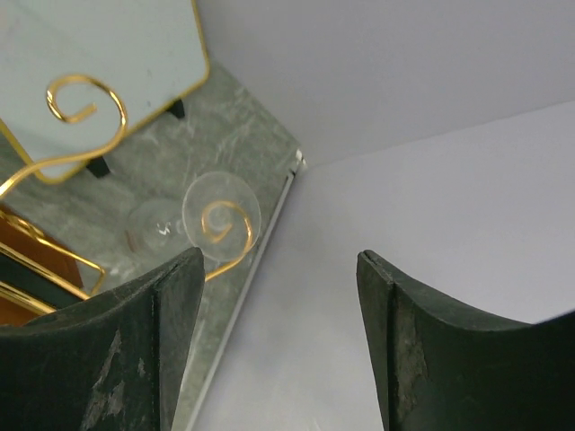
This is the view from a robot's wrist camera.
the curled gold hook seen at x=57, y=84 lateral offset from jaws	247 millimetres left
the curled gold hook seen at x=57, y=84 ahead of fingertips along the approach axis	254 millimetres
